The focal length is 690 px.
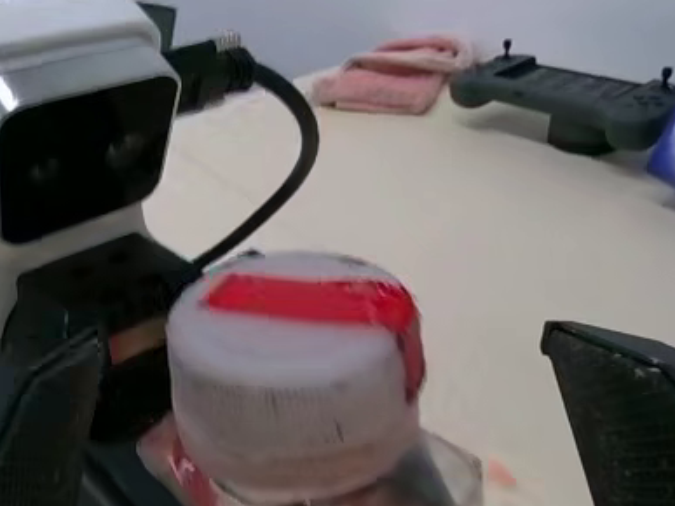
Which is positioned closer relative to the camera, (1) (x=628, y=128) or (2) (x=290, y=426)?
(2) (x=290, y=426)

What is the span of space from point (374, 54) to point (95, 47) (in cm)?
75.2

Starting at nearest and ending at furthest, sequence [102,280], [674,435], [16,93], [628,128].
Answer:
[674,435], [16,93], [102,280], [628,128]

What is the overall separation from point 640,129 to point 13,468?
0.621m

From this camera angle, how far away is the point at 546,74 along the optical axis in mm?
721

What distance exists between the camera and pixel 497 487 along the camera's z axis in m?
0.342

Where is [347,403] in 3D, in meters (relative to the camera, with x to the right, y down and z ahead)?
(0.001, 0.021, 0.096)

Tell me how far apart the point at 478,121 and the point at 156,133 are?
657 mm

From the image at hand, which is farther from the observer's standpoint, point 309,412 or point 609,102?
point 609,102

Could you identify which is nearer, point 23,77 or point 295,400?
point 295,400

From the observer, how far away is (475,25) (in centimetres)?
85.6

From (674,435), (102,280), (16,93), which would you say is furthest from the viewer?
(102,280)

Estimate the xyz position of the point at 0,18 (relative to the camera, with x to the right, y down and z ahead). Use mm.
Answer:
(-67, -47, 132)

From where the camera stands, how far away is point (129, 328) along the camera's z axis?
0.153 m

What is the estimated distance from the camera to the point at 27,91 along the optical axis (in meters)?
0.123

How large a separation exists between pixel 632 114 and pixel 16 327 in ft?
1.874

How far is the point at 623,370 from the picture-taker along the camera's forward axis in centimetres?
8.7

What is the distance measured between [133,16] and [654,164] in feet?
1.678

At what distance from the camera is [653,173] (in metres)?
0.569

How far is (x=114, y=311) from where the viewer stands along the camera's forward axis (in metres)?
0.153

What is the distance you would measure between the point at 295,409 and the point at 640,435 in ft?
0.139

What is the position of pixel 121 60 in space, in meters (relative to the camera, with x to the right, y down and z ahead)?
(-0.044, -0.039, 0.138)

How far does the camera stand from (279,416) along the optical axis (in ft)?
0.312
